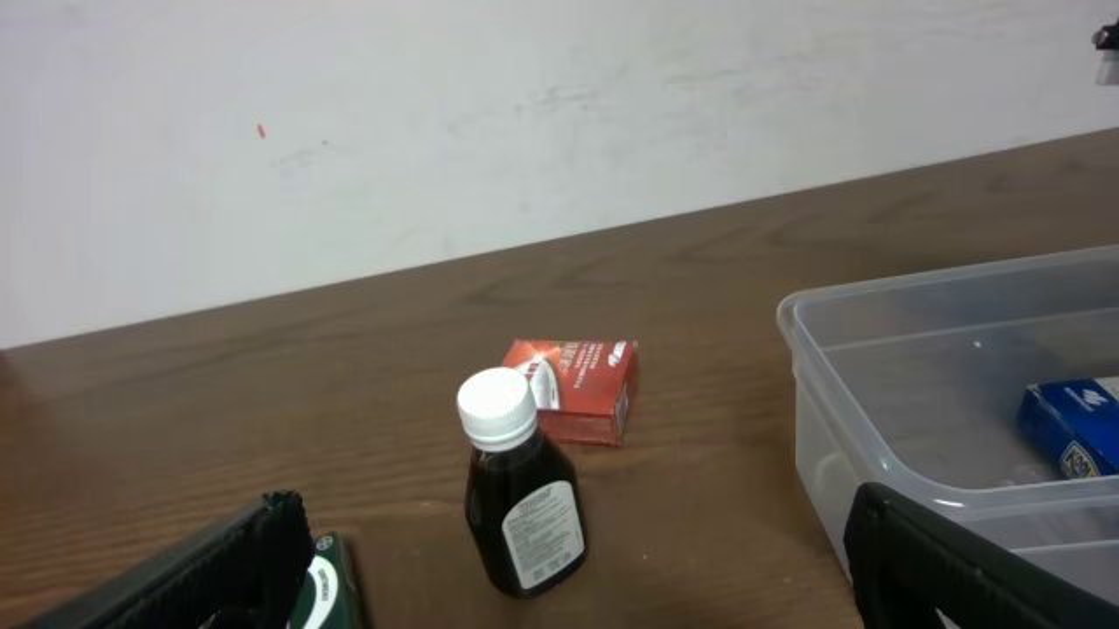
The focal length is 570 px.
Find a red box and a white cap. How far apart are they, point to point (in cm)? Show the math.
Red box: at (581, 373), depth ≈ 35.0 cm
White cap: at (495, 395), depth ≈ 22.0 cm
Offset in the image plane ≈ 3.7 cm
Depth offset = 35.0 − 22.0 = 13.0 cm
Straight-line distance = √(offset in the image plane² + depth offset²) = √(3.7² + 13.0²) = 13.5 cm
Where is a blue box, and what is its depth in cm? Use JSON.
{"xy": [1070, 409], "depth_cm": 26.4}
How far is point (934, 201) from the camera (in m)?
0.55
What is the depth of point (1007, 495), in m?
0.17
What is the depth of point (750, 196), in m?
0.61
